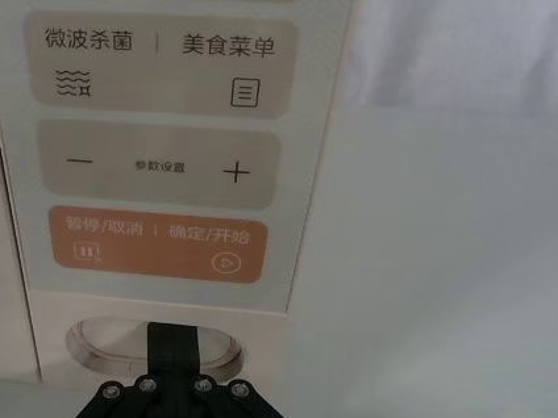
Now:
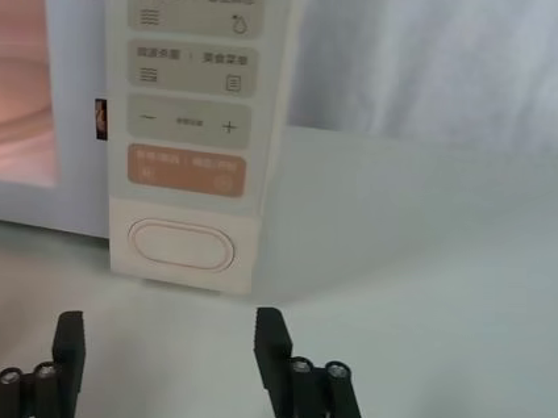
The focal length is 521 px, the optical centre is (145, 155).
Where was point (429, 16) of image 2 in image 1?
out of view
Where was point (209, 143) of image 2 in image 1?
[199, 201]
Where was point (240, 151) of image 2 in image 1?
[256, 212]
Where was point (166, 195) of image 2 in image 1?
[125, 283]
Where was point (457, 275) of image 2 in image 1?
[538, 318]
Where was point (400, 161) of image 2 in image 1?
[416, 142]
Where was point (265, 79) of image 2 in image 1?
[309, 82]
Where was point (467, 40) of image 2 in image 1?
out of view
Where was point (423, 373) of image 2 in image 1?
out of view
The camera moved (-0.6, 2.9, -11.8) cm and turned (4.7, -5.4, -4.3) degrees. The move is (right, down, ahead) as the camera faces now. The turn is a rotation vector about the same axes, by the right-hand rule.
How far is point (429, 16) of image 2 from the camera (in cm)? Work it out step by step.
Same point in image 1: out of view, so can't triangulate
Depth by eye ≈ 52.1 cm
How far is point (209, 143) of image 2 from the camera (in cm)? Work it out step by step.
Same point in image 1: (199, 201)
Lens distortion: small
Corrected for the turn = (199, 201) rotated by (-4.7, 5.4, 4.3) degrees = (245, 251)
Parallax in y = 251 − 143 = 108 px
Pixels from centre = 251 − 155 = 96 px
Depth = (focal length × move down − pixels from centre × move ahead) / parallax = (521 × 2.9 − 96 × (-11.8)) / 108 = (1510.9 − (-1132.8)) / 108 = 2643.7 / 108 = 24.5 cm
